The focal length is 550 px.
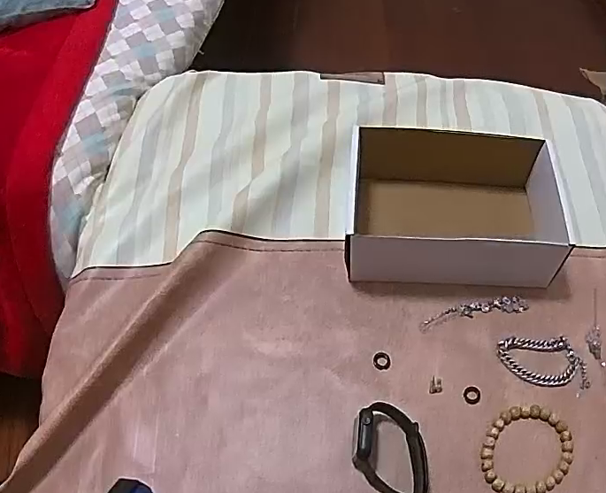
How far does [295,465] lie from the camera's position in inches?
14.88

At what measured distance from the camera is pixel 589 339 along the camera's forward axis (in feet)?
1.356

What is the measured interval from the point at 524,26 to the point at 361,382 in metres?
1.398

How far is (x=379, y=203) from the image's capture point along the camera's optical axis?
0.503 meters

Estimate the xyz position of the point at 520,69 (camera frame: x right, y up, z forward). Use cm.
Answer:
(55.4, 48.5, 130.3)

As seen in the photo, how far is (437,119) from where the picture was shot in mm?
564

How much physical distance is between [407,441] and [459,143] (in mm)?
266

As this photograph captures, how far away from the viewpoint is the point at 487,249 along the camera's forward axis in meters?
0.406

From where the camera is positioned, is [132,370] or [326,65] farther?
[326,65]

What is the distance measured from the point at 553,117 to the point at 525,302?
249 millimetres

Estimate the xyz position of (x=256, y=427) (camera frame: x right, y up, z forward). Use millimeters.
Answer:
(-38, -136, 396)

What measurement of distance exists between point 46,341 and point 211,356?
29.1 cm

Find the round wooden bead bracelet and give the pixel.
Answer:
(527,452)

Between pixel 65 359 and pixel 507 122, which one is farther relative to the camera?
pixel 507 122

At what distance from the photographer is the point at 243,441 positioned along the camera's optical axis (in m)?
0.391

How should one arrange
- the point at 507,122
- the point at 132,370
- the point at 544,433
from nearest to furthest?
1. the point at 544,433
2. the point at 132,370
3. the point at 507,122

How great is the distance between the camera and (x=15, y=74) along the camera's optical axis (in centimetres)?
59.4

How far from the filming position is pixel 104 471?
0.382 m
